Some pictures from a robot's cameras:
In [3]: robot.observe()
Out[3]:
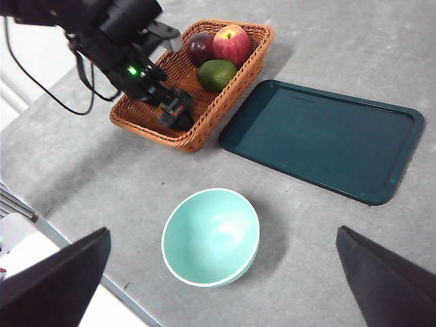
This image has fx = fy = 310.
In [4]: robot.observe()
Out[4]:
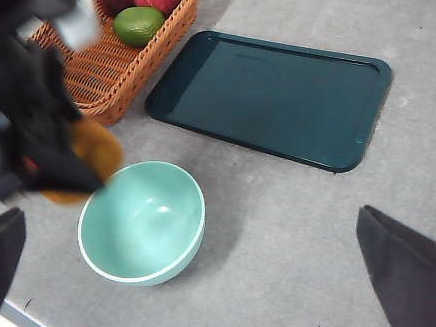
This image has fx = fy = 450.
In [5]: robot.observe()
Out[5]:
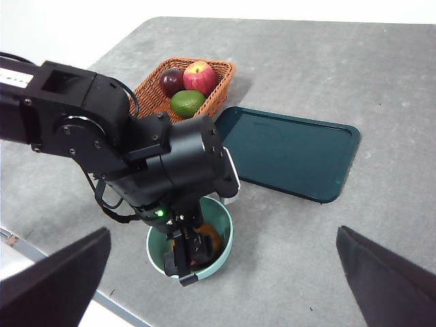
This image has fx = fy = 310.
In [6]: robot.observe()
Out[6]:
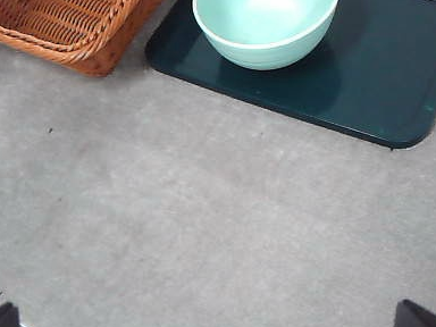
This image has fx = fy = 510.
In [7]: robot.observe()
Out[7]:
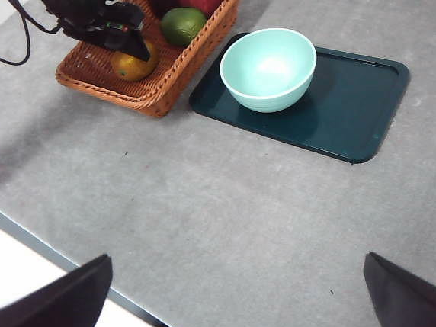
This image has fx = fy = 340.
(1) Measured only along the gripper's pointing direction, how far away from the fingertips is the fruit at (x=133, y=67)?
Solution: 414 mm
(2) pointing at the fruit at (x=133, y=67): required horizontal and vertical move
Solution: Left by 150 mm; up by 46 mm
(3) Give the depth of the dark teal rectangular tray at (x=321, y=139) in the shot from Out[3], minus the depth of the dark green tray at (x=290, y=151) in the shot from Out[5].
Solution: -79 mm
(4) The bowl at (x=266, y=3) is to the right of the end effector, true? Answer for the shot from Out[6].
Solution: Yes
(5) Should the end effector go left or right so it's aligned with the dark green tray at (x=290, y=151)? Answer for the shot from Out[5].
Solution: Right
